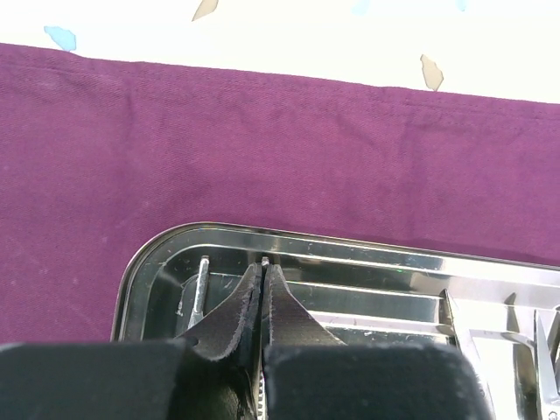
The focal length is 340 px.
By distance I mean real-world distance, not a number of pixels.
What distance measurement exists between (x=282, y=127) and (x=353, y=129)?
0.110 feet

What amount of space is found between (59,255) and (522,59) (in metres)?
0.242

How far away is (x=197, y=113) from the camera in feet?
0.494

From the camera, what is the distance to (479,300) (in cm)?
16.1

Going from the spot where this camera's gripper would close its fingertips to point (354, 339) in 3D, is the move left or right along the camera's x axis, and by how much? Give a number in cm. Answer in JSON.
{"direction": "right", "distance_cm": 3.9}

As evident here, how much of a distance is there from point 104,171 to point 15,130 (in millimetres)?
40

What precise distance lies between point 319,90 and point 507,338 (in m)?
0.148

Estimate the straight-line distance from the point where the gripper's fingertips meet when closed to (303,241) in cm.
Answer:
2.0

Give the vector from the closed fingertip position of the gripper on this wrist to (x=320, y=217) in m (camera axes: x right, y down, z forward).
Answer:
(0.024, -0.022, 0.007)

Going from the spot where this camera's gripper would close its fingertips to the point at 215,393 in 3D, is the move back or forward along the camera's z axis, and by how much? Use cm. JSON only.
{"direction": "back", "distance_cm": 10.0}

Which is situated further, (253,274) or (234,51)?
(234,51)

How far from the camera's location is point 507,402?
0.525 feet

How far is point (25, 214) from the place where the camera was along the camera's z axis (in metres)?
0.140

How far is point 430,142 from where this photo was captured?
163 millimetres

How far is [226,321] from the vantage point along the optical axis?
0.279 ft

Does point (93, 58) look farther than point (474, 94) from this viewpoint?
No

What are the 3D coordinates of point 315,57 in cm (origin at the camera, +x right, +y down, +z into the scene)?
(1.4, -7.4, 16.2)

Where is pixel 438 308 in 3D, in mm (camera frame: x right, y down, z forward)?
(71, 45, 158)

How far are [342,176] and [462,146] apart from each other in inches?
2.46

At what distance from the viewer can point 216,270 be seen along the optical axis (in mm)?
148

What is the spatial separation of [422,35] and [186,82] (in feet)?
0.388

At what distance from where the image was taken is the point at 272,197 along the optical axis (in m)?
0.153

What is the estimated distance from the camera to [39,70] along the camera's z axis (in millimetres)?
144

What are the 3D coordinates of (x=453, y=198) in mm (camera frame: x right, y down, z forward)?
(81, -7, 163)

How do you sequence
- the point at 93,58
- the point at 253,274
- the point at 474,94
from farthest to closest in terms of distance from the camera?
the point at 474,94, the point at 93,58, the point at 253,274

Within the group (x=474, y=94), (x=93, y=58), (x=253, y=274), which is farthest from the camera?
(x=474, y=94)

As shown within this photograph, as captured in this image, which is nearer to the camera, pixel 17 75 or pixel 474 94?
pixel 17 75
